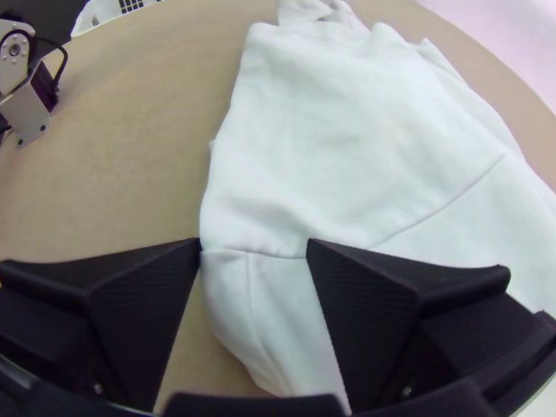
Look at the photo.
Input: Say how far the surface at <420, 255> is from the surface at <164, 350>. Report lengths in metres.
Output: 0.132 m
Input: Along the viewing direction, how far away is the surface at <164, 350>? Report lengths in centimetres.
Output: 7.1 cm
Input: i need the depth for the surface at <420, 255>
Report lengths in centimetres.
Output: 13.3 cm
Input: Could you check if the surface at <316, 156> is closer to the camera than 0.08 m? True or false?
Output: False
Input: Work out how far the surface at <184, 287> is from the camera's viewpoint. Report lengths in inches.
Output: 3.6 in
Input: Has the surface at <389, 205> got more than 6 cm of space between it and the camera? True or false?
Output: True
